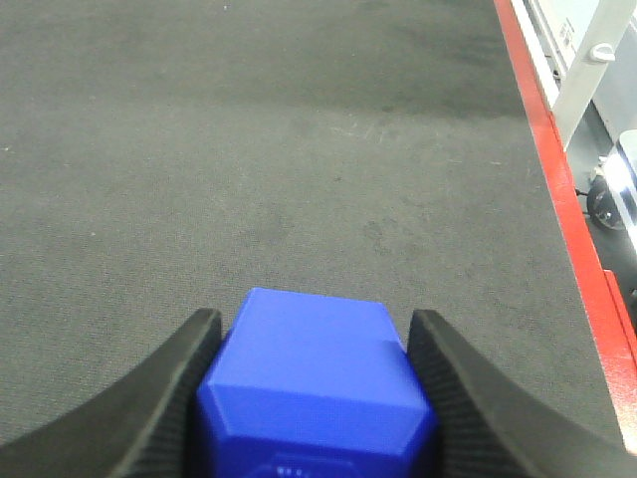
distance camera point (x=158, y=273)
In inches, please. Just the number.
17.6
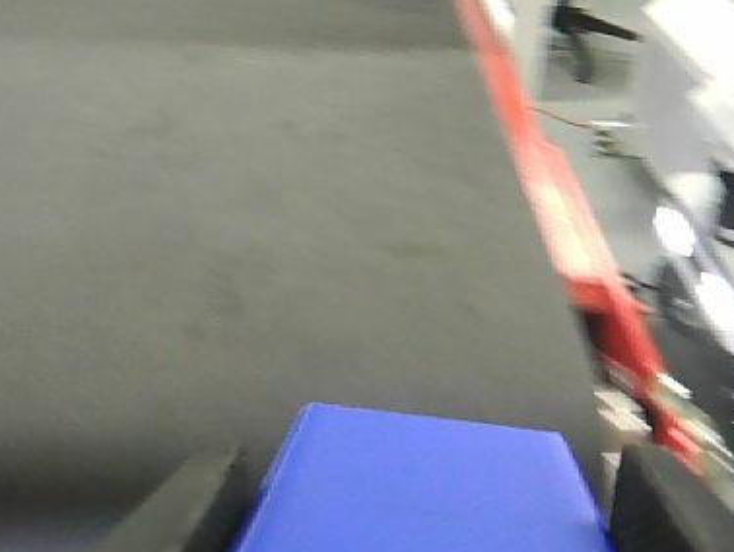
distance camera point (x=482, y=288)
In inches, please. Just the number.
23.6
